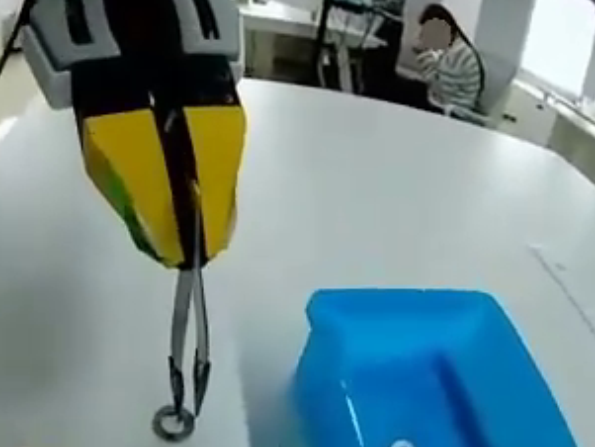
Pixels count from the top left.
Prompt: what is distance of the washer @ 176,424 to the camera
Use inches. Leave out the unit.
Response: 6.6

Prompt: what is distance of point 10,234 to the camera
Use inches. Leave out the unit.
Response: 9.5

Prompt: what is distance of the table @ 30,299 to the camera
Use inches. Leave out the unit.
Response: 7.9

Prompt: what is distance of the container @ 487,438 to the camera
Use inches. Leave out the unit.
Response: 7.7

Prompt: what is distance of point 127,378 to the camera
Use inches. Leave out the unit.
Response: 7.1

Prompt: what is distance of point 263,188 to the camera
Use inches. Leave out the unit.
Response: 14.6

